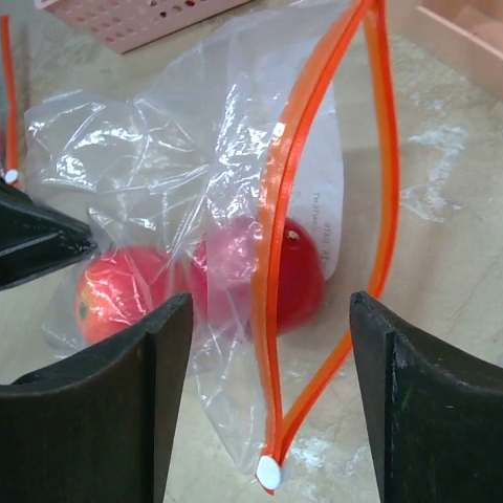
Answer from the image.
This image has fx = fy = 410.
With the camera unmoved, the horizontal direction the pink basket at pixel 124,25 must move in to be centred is right.
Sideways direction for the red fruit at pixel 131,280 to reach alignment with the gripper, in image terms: right.
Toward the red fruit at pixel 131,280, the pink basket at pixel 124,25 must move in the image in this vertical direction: down.
